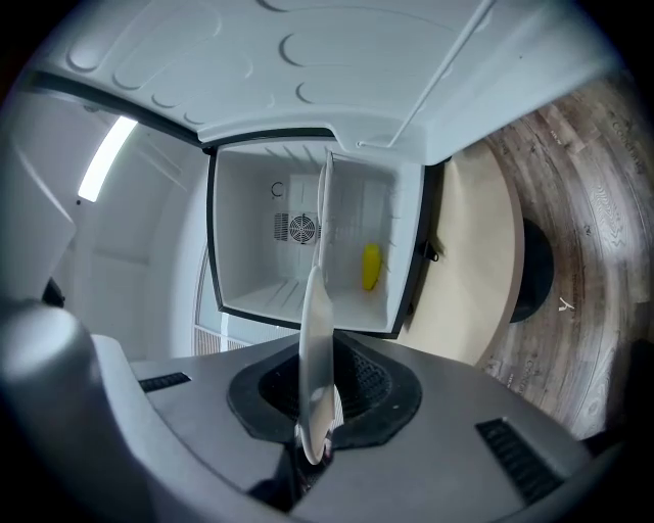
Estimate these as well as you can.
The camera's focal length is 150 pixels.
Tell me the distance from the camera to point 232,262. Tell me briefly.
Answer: About 35.0 cm from the camera.
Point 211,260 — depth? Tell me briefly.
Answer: Approximately 30.6 cm.
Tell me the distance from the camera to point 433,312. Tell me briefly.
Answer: 23.8 cm or so.
